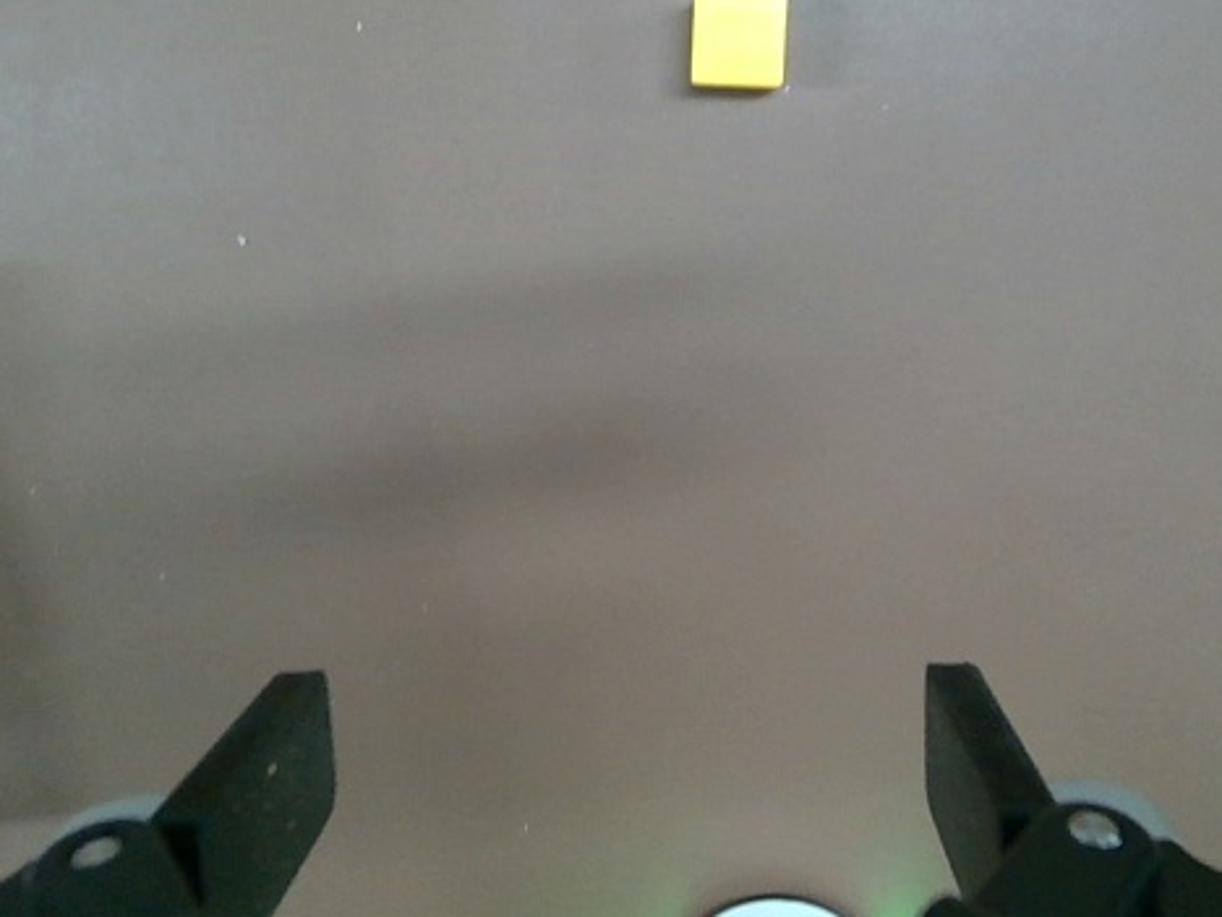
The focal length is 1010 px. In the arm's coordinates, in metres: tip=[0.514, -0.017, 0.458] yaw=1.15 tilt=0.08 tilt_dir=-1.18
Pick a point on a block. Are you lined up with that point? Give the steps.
Block: pixel (737, 37)
Spot straight below the gripper: (713, 278)
Gap right in the picture ≈ 0.016 m
Gap up in the picture ≈ 0.139 m
Picture right, in the arm's axes = (cos(yaw), sin(yaw)) = (cos(1.15), sin(1.15)) = (0.408, 0.913)
Picture up, in the arm's axes = (-sin(yaw), cos(yaw)) = (-0.913, 0.408)
Move = gap right × picture right + gap up × picture up = 0.016 × (0.408, 0.913) + 0.139 × (-0.913, 0.408) = (-0.120, 0.071) m
Goal = tip + move = (0.514, -0.017) + (-0.120, 0.071) = (0.394, 0.054) m
Distance to move = √((-0.120)² + 0.071²) = 0.139 m
Lined up (within 0.02 m)? 0.139 ≥ 0.02, so no
